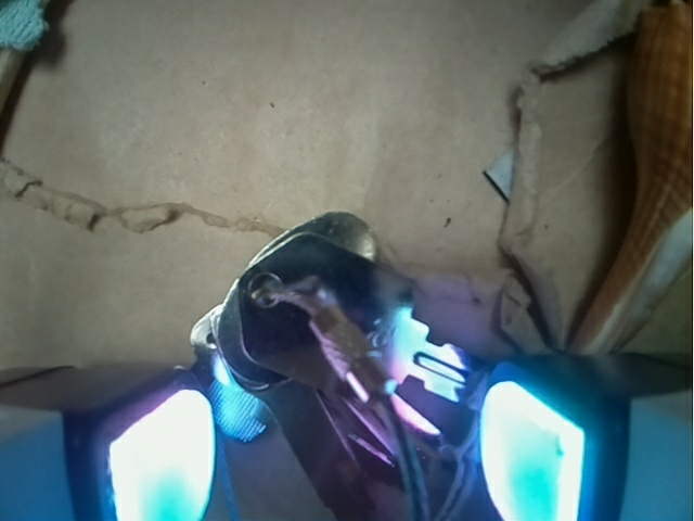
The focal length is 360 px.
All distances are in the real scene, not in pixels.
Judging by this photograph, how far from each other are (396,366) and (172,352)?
0.136 ft

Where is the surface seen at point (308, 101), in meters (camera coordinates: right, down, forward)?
(-0.004, -0.030, 0.064)

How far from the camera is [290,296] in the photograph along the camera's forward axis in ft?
0.19

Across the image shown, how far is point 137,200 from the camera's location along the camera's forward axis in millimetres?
66

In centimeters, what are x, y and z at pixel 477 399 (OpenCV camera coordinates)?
(2.7, 2.4, 6.4)

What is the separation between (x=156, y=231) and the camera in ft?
0.22

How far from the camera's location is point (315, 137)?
0.211ft

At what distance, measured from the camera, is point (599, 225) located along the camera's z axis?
0.199 ft

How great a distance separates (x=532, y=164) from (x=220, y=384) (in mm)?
68

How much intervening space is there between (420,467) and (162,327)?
0.06 metres

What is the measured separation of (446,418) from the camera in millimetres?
64

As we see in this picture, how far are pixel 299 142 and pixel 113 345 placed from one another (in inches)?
2.07

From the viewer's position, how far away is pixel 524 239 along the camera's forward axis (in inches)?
2.39

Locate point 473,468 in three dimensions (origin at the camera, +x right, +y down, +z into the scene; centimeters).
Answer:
(2.7, 3.8, 6.4)

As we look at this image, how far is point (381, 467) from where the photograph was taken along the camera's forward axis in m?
0.07

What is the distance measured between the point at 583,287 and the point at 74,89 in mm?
103

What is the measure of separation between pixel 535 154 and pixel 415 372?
4.4 cm

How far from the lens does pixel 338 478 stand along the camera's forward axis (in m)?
0.07
